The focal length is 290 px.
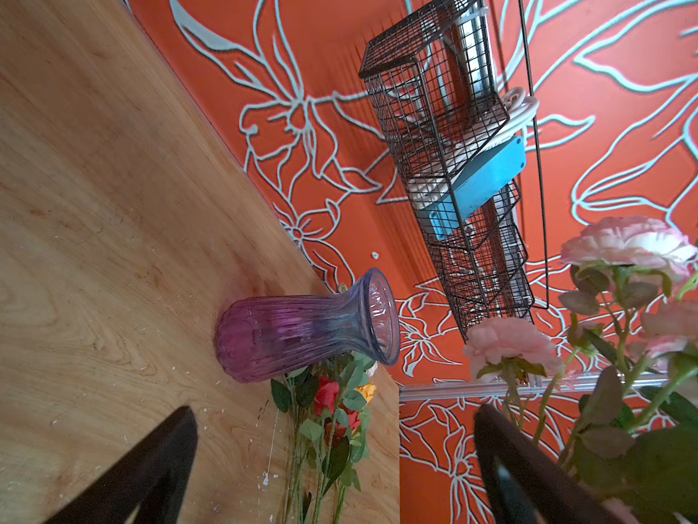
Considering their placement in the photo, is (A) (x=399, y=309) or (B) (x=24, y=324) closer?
(B) (x=24, y=324)

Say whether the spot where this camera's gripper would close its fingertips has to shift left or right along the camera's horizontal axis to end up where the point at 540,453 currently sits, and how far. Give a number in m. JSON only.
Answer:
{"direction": "right", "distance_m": 0.052}

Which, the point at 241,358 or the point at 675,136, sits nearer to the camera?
the point at 241,358

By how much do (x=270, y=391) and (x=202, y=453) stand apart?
0.132 meters

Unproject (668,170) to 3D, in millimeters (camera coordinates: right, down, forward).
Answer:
(474, -127, 459)

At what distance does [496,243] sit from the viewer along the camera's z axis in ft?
1.843

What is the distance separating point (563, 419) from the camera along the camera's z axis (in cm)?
82.7

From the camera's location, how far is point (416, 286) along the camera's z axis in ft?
2.301

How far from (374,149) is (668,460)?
0.441 meters

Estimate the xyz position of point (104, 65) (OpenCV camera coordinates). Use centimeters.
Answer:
(-28.5, -21.3, 31.8)

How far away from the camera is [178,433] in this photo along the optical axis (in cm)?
8.6

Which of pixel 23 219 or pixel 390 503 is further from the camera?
pixel 390 503

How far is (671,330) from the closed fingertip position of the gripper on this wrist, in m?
0.243

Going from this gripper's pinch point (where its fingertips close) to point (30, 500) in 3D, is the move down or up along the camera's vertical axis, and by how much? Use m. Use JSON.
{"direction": "down", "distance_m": 0.114}

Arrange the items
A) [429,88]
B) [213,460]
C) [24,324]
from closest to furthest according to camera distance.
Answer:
[24,324] → [213,460] → [429,88]

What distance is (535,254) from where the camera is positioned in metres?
0.591

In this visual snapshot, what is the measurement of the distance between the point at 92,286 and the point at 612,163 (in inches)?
26.99

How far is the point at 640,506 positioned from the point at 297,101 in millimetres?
513

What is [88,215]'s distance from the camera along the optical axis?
275mm

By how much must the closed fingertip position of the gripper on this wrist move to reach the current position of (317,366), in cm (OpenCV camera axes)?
(-4.9, 12.2, 42.2)

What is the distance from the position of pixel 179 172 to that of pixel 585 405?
483mm

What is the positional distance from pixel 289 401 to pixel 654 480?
414 millimetres

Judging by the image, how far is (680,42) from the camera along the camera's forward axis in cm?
35.8

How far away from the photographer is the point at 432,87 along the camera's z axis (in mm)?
415

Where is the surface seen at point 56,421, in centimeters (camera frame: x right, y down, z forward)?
(-23.5, 11.9, 22.7)

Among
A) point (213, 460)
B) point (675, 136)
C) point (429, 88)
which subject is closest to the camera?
point (213, 460)

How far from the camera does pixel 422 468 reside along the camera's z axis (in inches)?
35.10
